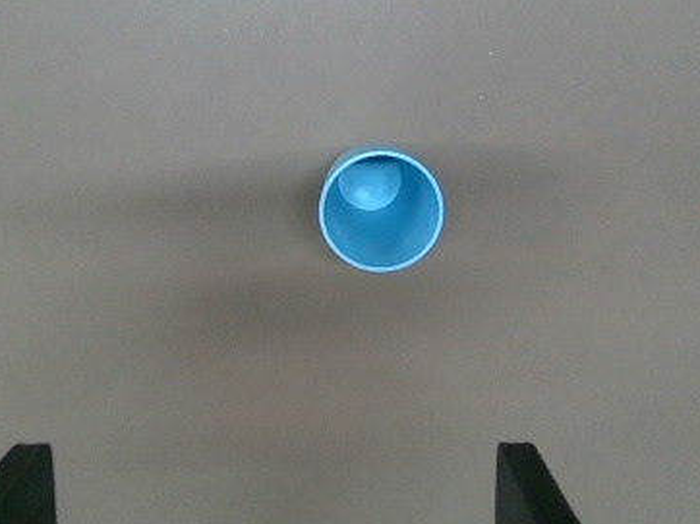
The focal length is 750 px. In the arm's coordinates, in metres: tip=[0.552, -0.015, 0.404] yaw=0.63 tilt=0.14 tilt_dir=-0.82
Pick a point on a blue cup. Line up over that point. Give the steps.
Blue cup: at (381, 202)
Where the gripper would land: (302, 139)
Offset right in the image ≈ 0.059 m
Offset up in the image ≈ -0.049 m
Image right, in the arm's axes = (cos(yaw), sin(yaw)) = (cos(0.63), sin(0.63)) = (0.808, 0.589)
Image up, in the arm's axes = (-sin(yaw), cos(yaw)) = (-0.589, 0.808)
Move = offset right × image right + offset up × image up = 0.059 × (0.808, 0.589) + (-0.049) × (-0.589, 0.808) = (0.077, -0.005) m
Goal = tip + move = (0.552, -0.015) + (0.077, -0.005) = (0.629, -0.020) m
Distance to move = √(0.077² + (-0.005)²) = 0.077 m
Lined up to begin with (within 0.02 m)? 0.077 ≥ 0.02, so no
